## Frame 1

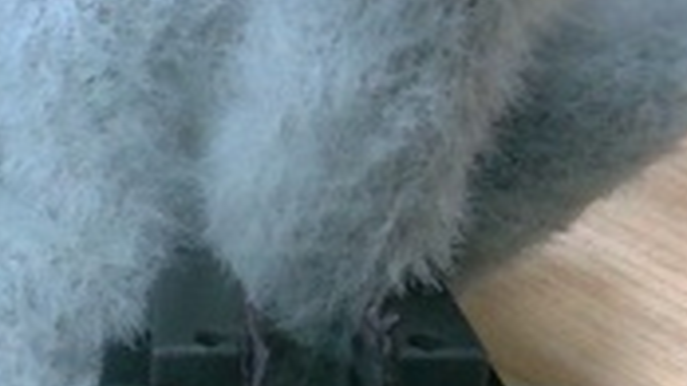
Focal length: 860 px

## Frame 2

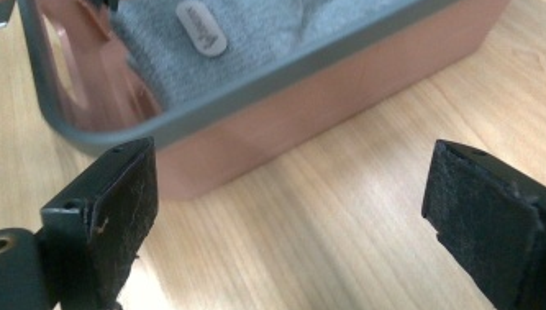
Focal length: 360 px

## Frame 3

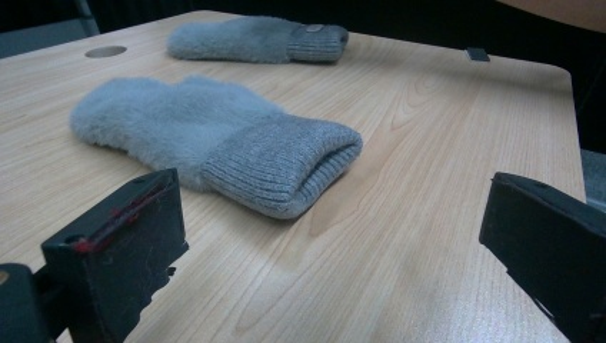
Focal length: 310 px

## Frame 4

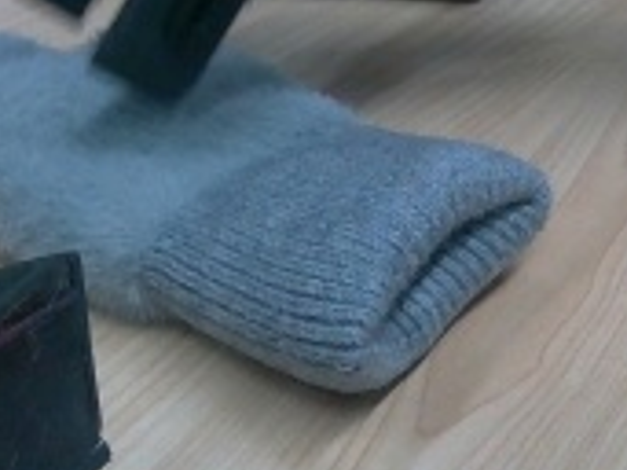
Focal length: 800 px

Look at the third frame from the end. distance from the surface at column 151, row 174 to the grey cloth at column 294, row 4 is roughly 0.157 metres
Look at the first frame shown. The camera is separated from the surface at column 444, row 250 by 0.087 metres.
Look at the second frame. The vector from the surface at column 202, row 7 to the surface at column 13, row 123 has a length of 0.168 metres.
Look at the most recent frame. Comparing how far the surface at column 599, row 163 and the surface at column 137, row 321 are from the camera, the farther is the surface at column 599, row 163.
